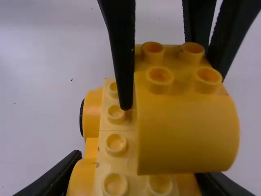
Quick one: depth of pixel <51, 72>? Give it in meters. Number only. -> 0.156
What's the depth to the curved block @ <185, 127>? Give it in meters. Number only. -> 0.049
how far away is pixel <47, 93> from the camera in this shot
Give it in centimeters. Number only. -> 13.9
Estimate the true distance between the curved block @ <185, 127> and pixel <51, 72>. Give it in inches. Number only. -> 5.8
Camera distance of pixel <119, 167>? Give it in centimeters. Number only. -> 6.4
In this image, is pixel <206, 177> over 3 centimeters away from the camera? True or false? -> True.
